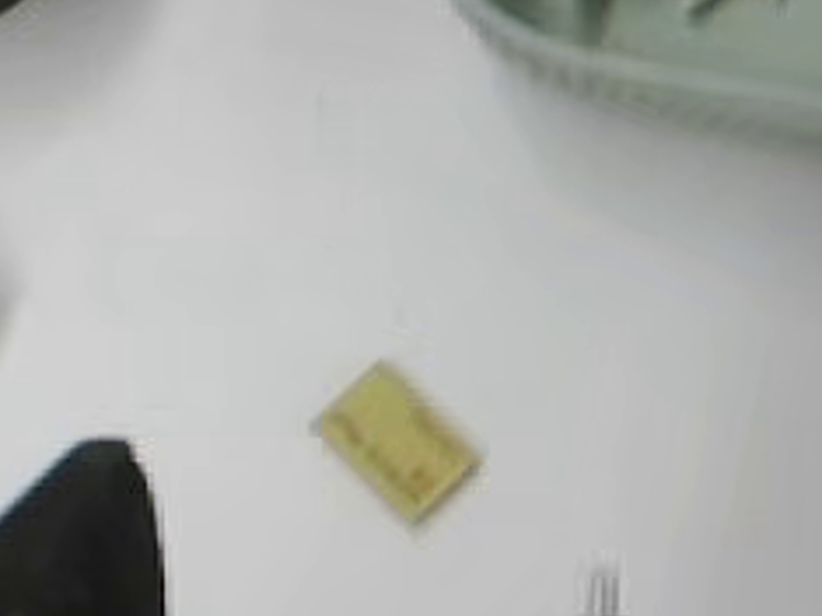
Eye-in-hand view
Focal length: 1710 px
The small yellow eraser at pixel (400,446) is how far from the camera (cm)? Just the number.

37.4

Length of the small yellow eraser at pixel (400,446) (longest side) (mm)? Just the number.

32

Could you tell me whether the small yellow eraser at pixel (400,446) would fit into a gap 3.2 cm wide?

yep

